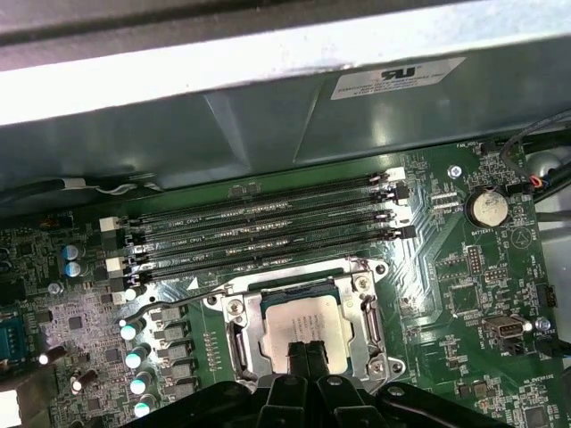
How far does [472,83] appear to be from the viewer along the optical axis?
0.10m

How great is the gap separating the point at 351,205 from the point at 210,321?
10.1 cm

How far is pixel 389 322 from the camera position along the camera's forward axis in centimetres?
19.9

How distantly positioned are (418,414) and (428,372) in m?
0.12

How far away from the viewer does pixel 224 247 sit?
0.20 meters

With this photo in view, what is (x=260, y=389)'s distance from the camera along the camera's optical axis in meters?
0.11

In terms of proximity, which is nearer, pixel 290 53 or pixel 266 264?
pixel 290 53

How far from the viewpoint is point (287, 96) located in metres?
0.09

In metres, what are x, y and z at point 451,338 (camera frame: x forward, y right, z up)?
(0.201, 0.096, -0.068)

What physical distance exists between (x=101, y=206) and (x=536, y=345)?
0.26 m

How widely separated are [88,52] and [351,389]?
10.5 centimetres

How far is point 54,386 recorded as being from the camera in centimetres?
19.0

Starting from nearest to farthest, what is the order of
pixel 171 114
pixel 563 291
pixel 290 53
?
pixel 290 53 < pixel 171 114 < pixel 563 291

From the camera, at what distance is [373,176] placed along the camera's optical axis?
194 mm

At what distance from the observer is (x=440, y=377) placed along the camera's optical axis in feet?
0.66

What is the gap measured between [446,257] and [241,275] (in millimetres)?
117

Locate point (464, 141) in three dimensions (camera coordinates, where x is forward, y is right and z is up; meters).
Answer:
(0.203, 0.104, 0.045)

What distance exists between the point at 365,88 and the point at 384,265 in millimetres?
128

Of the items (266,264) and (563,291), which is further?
(563,291)

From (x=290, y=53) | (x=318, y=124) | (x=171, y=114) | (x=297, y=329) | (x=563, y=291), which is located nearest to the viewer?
(x=290, y=53)

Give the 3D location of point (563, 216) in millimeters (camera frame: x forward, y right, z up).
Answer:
(220, 176, 2)

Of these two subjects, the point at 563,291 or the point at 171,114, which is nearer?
the point at 171,114

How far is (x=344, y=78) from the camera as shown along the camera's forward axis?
8.2 centimetres
